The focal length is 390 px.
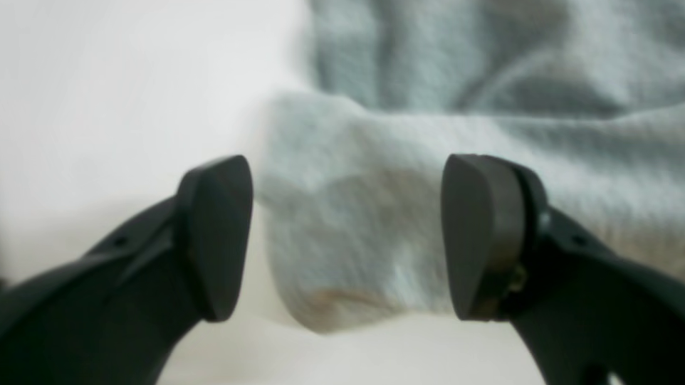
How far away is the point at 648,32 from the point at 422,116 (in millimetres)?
93

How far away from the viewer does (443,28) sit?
17.5cm

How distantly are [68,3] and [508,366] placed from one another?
0.329m

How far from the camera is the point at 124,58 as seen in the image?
0.240 meters

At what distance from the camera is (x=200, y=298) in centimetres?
8.9

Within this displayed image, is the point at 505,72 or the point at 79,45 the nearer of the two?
the point at 505,72

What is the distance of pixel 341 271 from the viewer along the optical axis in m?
0.183

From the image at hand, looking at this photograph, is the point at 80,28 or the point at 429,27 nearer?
the point at 429,27

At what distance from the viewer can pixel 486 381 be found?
17.4 cm

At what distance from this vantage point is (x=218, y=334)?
0.750 feet

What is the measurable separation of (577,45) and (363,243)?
122 mm

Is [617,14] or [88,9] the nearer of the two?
[617,14]

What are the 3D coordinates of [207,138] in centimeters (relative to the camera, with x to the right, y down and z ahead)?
(-7.6, -3.0, 22.3)

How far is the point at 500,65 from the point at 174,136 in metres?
0.180

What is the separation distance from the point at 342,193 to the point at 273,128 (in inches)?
2.16

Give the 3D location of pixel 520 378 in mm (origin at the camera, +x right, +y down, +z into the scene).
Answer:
(80, 84, 168)

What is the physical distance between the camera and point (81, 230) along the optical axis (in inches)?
9.70

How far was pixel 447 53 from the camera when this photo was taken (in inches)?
6.93

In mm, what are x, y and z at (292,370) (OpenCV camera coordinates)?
(-28, 99, 213)

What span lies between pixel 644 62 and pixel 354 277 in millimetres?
149

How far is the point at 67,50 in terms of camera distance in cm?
25.2
